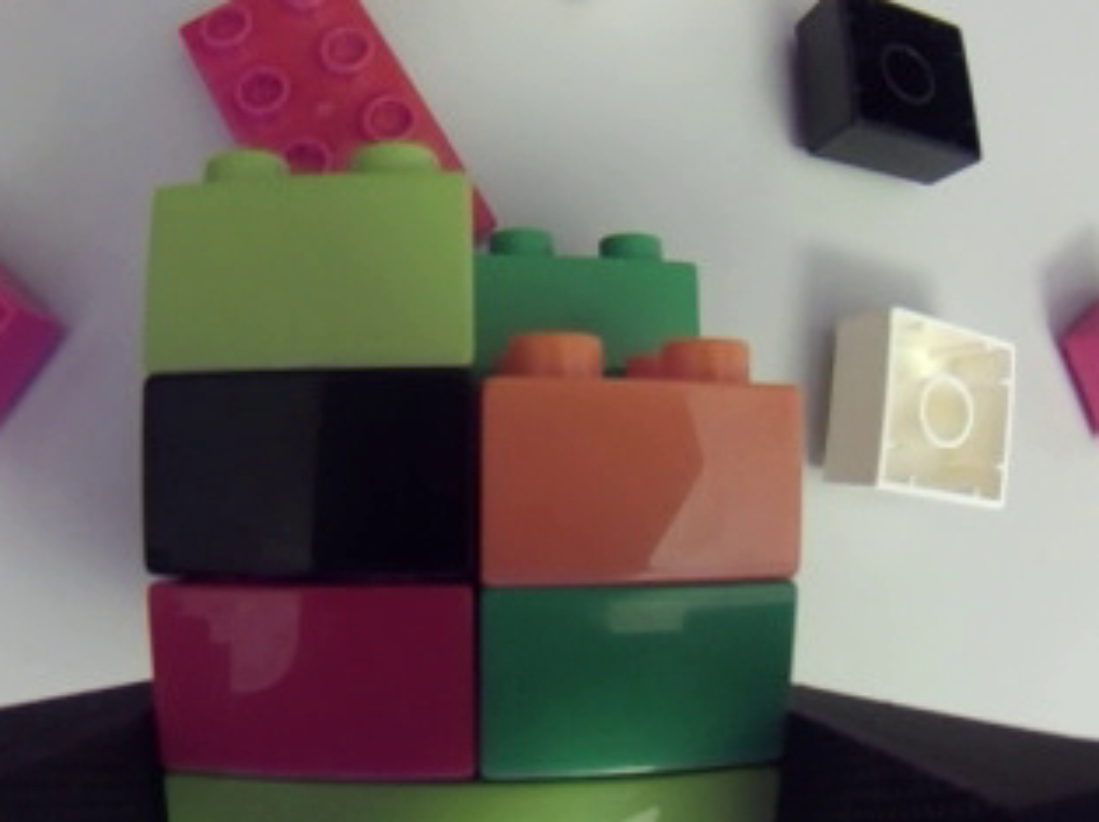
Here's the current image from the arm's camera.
Q: If the green brick seen at x=635, y=676 and the black block seen at x=309, y=466 traded places in a tray, with the black block seen at x=309, y=466 moving to where the green brick seen at x=635, y=676 is, which way in the image would the black block seen at x=309, y=466 move, right or left?
A: left B: right
A: B
Q: If paint floods the photo upward from the bottom, does the green brick seen at x=635, y=676 stay clear of it longer than the black block seen at x=309, y=466?
A: yes B: no
A: B
Q: Suppose you stand behind the camera facing the same way. Which shoulder, right or left, is the black block seen at x=309, y=466 closer to?
A: right B: left
A: B
Q: After a quarter turn clockwise of the image, which of the green brick seen at x=635, y=676 or the black block seen at x=309, y=466 lies closer to the right edge?
A: the green brick B: the black block
A: B
